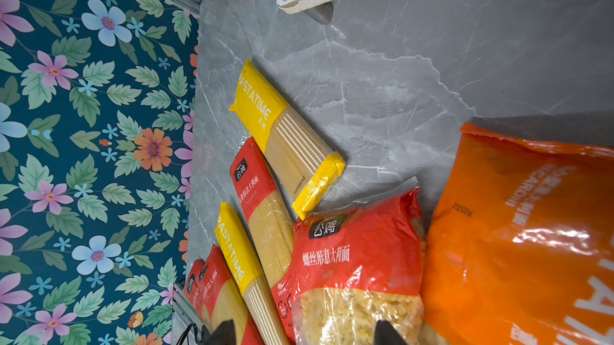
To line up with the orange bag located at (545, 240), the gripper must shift right.
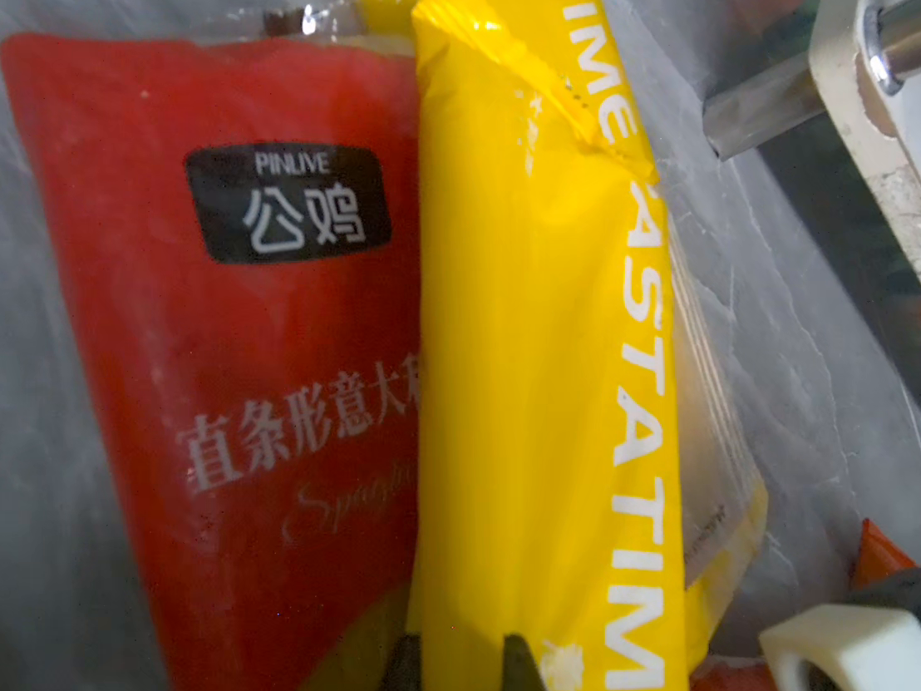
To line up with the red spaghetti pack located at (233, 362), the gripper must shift left.
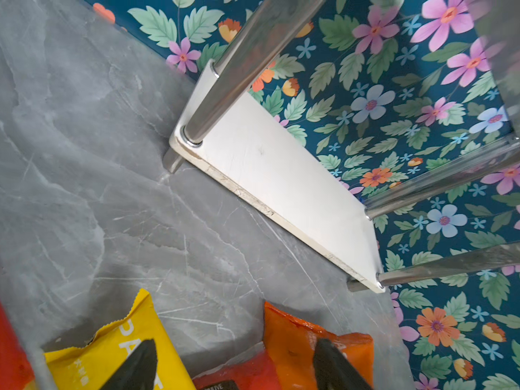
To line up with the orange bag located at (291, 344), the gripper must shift right.
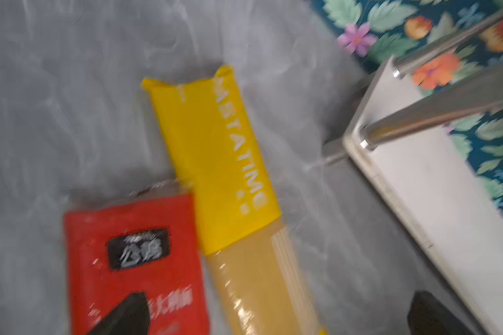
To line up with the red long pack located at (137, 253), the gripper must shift left.
